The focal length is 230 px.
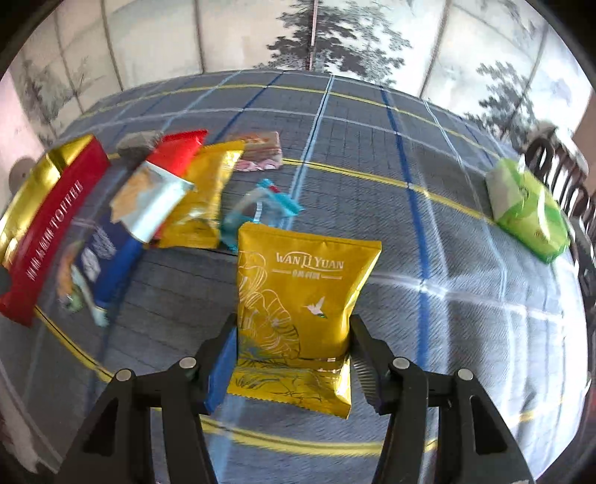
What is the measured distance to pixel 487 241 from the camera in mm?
172

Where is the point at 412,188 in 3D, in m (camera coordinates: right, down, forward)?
(0.116, -0.067, 0.196)

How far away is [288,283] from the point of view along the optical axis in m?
0.104

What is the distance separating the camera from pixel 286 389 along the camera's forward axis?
3.51 inches

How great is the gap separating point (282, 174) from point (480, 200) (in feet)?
0.780

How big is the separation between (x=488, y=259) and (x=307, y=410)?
205 millimetres

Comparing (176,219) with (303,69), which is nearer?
(176,219)

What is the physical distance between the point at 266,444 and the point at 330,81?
0.520m

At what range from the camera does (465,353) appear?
11.9cm

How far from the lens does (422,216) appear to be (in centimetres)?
17.8

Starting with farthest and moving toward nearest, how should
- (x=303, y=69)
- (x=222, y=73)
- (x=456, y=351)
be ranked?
(x=303, y=69)
(x=222, y=73)
(x=456, y=351)

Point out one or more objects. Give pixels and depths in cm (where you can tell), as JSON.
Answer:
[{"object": "green tissue pack", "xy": [529, 212]}, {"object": "yellow WANLIYUAN snack bag", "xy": [302, 294], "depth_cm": 10.1}, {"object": "checked tablecloth", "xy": [410, 156], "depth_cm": 22.6}]

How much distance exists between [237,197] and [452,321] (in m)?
0.192

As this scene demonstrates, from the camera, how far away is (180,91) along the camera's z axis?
327mm

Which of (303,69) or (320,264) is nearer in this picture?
(320,264)

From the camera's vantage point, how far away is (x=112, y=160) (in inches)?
8.39

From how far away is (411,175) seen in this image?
0.681 feet

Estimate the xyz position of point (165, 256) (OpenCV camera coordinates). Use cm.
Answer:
(-9.4, 0.0, 14.9)
